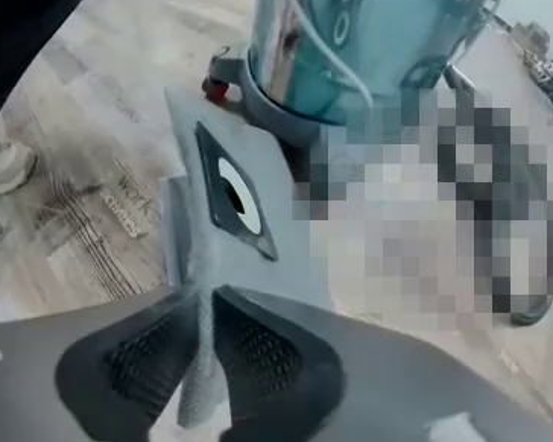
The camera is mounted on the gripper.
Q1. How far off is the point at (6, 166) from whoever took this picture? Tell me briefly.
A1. It's about 207 mm away.

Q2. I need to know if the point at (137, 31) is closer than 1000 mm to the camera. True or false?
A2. True.

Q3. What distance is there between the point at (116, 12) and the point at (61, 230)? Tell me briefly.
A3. 831 mm or so.

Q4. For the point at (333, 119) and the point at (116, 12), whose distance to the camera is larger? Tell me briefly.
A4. The point at (116, 12) is more distant.

